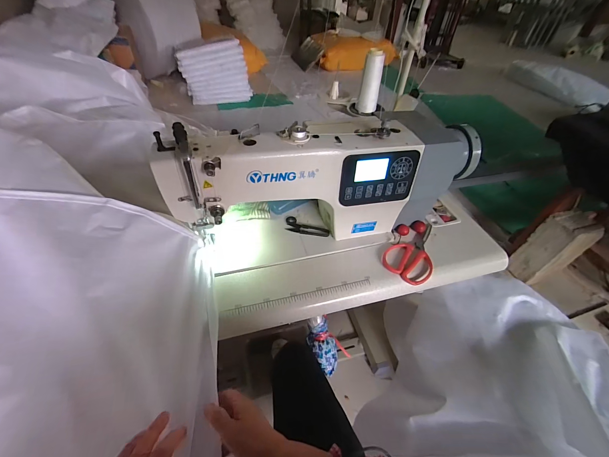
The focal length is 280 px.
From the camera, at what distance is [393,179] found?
52.9 cm

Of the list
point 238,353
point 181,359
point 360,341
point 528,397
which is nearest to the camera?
point 181,359

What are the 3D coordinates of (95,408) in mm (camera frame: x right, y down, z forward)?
(-276, 237, 367)

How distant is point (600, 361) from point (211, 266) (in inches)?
36.94

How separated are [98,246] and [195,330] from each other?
0.207m

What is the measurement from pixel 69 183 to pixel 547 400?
1038 millimetres

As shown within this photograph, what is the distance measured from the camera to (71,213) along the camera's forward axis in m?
0.461

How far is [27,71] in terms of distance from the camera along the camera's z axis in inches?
44.55

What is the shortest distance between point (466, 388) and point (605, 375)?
317 mm

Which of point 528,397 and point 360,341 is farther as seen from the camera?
point 360,341

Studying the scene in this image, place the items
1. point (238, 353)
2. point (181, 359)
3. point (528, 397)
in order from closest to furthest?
point (181, 359), point (528, 397), point (238, 353)

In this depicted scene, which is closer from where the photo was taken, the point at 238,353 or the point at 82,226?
the point at 82,226

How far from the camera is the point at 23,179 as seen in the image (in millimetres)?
489

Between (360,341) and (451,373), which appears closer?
(451,373)

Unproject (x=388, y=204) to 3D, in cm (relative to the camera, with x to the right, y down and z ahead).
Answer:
(17.5, -5.0, 57.8)

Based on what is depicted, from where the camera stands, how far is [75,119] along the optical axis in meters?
0.944

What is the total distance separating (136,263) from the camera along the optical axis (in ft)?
1.528

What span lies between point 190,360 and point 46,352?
18.3cm

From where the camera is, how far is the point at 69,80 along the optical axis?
119.6 centimetres

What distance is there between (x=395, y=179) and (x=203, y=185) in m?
0.345

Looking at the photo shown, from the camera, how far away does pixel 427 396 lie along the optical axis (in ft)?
2.276

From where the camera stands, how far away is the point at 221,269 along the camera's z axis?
0.548m

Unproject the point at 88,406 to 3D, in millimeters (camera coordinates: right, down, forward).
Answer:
(-284, 234, 366)
